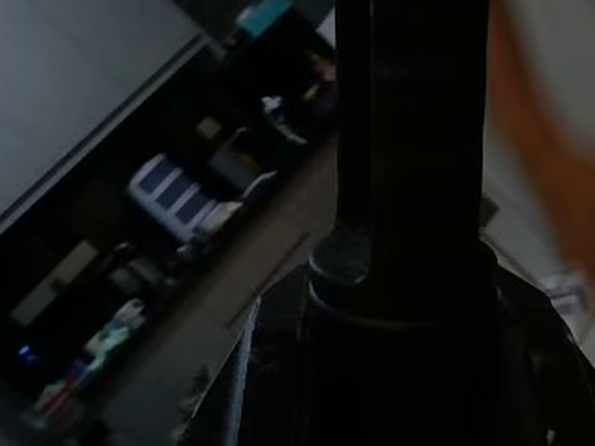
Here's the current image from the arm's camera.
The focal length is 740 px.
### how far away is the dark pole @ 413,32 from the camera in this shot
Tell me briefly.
Maybe 7.1 cm.

